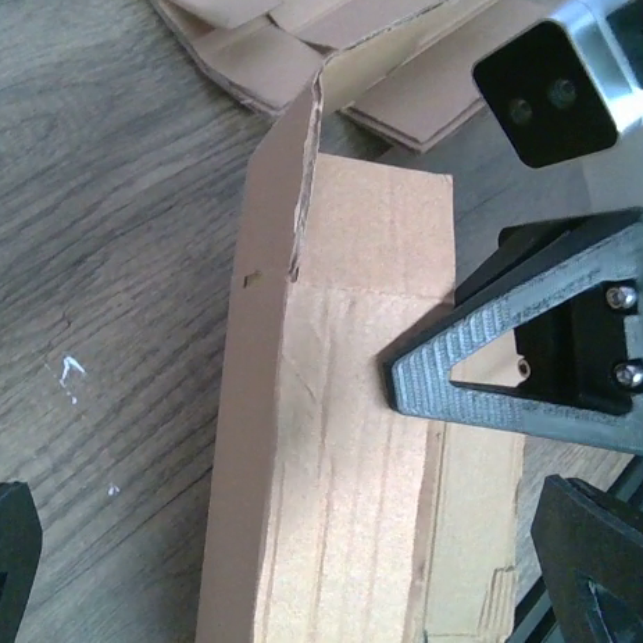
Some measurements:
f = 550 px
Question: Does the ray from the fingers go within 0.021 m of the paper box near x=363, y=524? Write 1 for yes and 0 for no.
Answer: 0

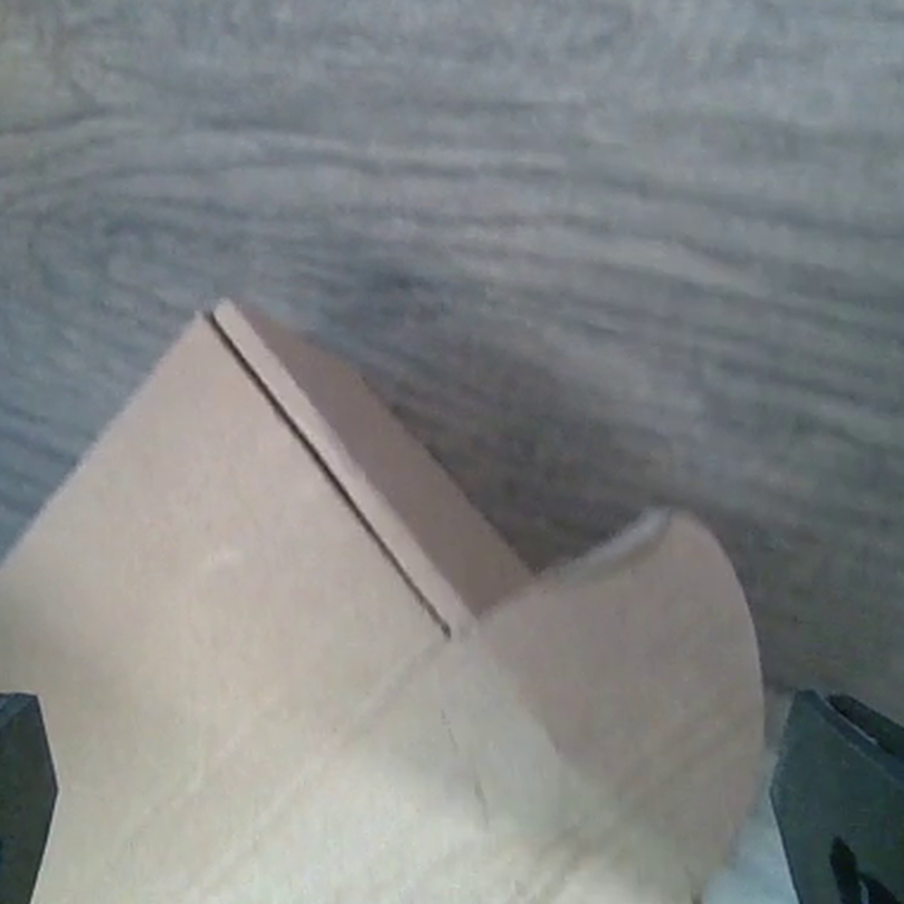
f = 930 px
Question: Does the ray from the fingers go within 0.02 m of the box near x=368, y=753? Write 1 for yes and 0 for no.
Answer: 0

